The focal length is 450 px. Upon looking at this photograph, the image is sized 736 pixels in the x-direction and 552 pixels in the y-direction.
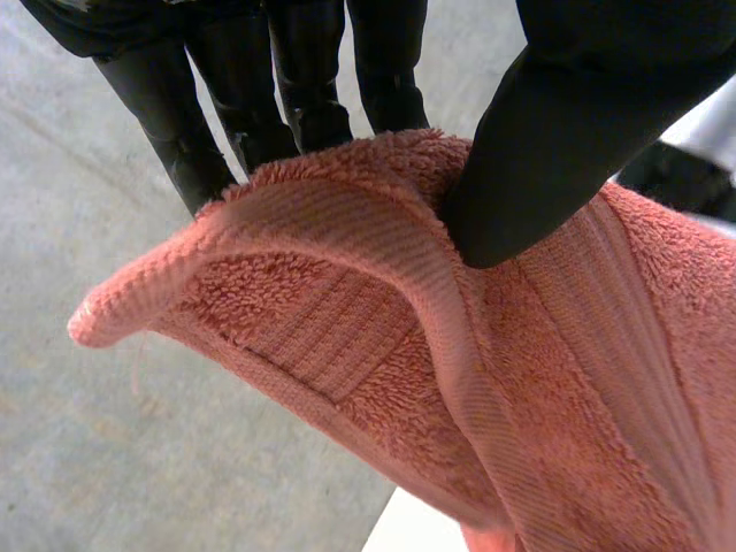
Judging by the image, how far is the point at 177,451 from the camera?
2.234 ft

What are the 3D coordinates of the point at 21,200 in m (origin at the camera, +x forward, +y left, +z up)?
(0.679, 0.528, 0.120)

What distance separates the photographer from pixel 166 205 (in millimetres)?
747

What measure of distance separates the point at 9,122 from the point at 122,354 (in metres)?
0.40

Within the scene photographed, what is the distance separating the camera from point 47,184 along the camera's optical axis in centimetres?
69.5

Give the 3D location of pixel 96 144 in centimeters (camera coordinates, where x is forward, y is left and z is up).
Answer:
(72.8, 44.5, 22.1)

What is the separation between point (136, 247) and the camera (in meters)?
0.72

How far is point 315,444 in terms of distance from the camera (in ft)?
2.45

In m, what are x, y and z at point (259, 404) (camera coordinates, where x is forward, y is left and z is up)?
(0.732, 0.178, -0.202)

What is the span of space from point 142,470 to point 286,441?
0.21 meters

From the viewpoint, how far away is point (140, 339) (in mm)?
695

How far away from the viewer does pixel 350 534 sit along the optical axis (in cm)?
73.5

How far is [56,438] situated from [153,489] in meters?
0.15

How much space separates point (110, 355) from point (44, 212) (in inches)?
9.62

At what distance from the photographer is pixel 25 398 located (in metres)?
0.64

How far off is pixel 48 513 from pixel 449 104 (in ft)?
3.27

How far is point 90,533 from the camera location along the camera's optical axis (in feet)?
2.06

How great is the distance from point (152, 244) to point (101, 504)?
390 millimetres

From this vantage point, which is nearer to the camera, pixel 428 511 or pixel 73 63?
pixel 428 511
